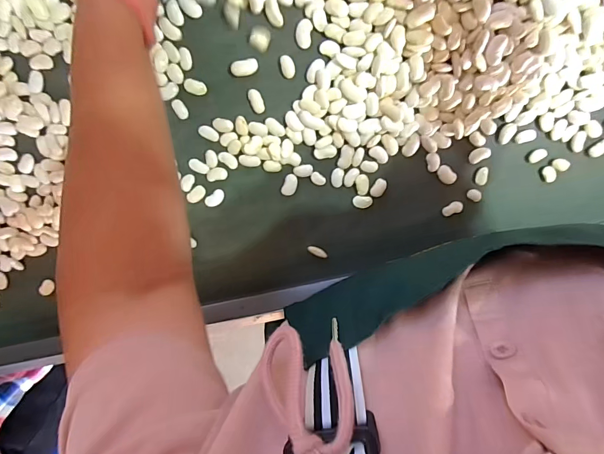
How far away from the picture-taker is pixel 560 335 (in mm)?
172

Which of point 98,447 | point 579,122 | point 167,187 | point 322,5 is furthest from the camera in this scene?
point 579,122

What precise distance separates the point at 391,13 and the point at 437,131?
115 mm

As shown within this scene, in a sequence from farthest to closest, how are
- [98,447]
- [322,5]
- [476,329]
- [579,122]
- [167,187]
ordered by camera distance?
[579,122] → [322,5] → [167,187] → [476,329] → [98,447]

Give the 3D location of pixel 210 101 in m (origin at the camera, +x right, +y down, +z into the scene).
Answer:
(-0.088, -0.121, 0.352)

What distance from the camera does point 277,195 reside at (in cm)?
38.7

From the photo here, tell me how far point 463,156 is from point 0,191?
48.4cm

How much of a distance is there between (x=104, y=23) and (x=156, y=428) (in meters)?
0.237

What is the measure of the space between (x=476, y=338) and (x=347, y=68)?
25.2 centimetres

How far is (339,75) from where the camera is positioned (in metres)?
0.340

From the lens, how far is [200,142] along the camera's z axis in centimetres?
36.7

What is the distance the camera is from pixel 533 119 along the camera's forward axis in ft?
1.162

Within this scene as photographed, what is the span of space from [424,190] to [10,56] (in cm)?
42.3

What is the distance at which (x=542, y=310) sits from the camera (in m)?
0.186

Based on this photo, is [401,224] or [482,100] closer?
[482,100]

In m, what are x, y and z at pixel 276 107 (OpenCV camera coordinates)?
(-0.025, -0.116, 0.355)

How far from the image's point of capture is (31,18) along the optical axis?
1.077 ft

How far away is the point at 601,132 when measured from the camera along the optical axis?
35.8 centimetres

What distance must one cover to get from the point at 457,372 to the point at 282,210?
24.7cm

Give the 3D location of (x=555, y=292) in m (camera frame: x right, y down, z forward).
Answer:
(0.131, 0.034, 0.188)

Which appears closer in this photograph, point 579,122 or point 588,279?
point 588,279

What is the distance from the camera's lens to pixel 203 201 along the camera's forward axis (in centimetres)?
38.9
